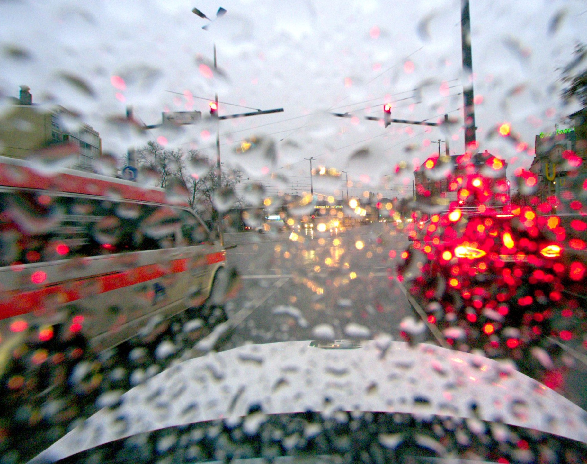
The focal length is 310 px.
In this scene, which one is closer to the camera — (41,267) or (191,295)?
(41,267)

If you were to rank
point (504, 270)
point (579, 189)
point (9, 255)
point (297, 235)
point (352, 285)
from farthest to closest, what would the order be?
point (297, 235)
point (579, 189)
point (352, 285)
point (504, 270)
point (9, 255)

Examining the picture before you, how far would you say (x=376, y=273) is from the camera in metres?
9.14

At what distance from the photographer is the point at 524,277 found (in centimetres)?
448

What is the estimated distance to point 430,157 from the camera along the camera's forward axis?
12663 millimetres

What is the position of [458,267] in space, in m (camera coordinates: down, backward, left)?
(0.59, -4.87, -2.74)

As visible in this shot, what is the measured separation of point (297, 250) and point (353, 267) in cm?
5033

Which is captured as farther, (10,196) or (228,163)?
(228,163)

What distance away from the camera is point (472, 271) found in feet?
15.5

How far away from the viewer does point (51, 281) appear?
9.18 feet

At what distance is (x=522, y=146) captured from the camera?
35.8ft

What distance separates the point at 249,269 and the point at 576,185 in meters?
24.7

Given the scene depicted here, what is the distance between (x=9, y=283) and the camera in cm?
258

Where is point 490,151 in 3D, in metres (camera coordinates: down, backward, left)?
(-3.20, -11.56, -7.96)

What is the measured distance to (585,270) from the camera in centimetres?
617

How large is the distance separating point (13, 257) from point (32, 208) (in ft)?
1.30

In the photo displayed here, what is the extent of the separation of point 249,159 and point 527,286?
11299 millimetres

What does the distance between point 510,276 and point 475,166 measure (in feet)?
29.8

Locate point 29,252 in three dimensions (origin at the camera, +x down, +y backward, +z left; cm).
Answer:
(15, -272, 204)

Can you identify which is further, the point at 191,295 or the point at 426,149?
the point at 426,149

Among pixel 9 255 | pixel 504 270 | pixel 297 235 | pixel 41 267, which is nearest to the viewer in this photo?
pixel 9 255

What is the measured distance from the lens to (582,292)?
5605 millimetres

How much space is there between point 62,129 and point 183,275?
2517 millimetres
